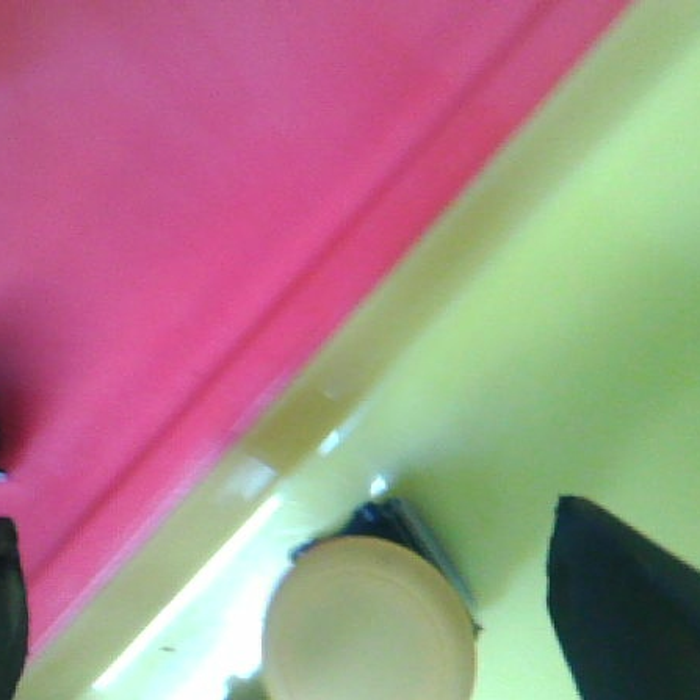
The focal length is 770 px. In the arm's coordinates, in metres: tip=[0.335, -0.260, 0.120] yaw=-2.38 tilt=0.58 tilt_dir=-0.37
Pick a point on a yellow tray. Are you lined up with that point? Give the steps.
Yellow tray: pixel (577, 337)
Where the gripper would land: (332, 555)
Offset right in the picture ≈ 0.050 m
Offset up in the picture ≈ 0.049 m
Picture right, in the arm's axes = (cos(yaw), sin(yaw)) = (cos(-2.38), sin(-2.38)) = (-0.724, -0.690)
Picture up, in the arm's axes = (-sin(yaw), cos(yaw)) = (0.690, -0.724)
Move = offset right × picture right + offset up × picture up = 0.050 × (-0.724, -0.690) + 0.049 × (0.690, -0.724) = (-0.002, -0.070) m
New position = tip + move = (0.335, -0.260) + (-0.002, -0.070) = (0.333, -0.330) m
Length of the move = √((-0.002)² + (-0.070)²) = 0.070 m
Lined up (within 0.02 m)? 0.070 ≥ 0.02, so no
